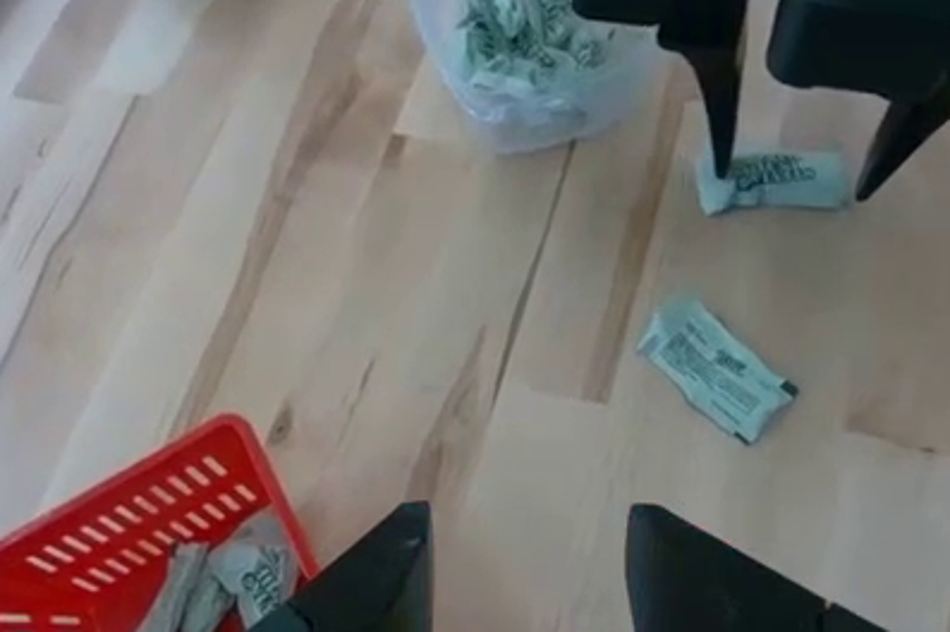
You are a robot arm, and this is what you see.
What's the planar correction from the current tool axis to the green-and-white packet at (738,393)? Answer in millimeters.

right 96 mm; down 44 mm

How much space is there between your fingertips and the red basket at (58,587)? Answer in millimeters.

245 mm

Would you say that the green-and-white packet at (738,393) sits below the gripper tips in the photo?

no

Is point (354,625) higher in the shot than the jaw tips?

no

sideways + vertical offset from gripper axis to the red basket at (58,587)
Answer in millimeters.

left 161 mm; down 108 mm

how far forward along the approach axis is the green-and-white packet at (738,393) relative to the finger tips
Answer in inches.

7.3 in

